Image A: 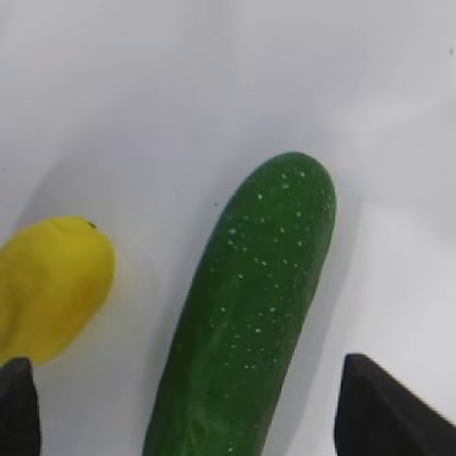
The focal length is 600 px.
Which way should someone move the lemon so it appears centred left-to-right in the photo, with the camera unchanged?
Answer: right
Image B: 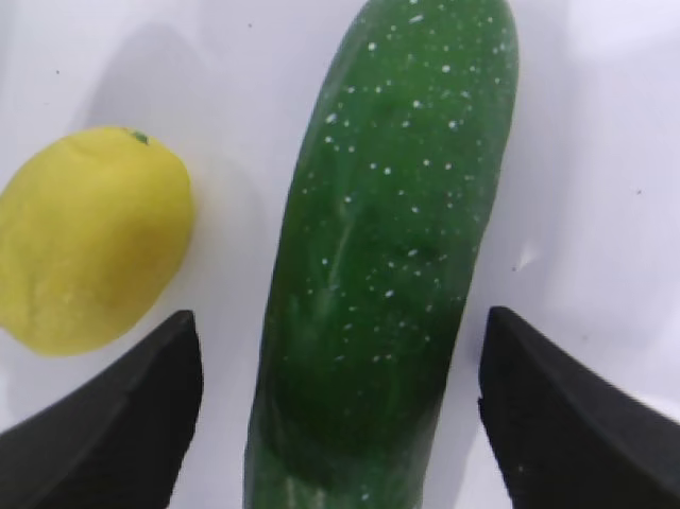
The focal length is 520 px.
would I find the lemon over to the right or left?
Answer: left
